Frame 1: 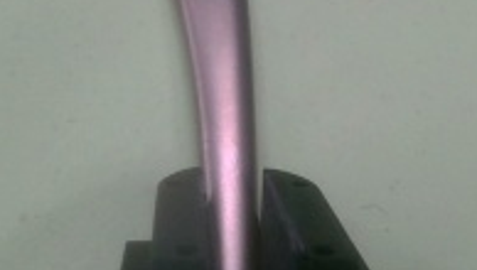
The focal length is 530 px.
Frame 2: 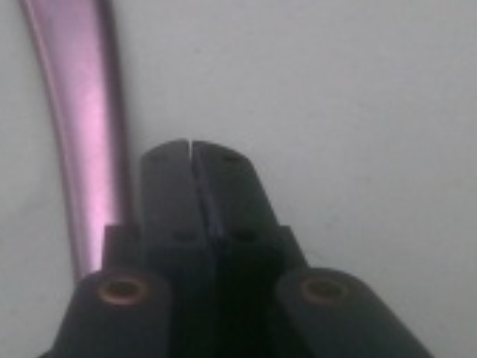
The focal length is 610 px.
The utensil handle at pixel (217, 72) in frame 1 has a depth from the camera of 4.3 inches.
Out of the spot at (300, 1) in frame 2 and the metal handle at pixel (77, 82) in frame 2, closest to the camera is the metal handle at pixel (77, 82) in frame 2.
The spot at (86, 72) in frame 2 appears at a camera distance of 4.5 inches.
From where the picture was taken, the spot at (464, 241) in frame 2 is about 5.0 inches away.
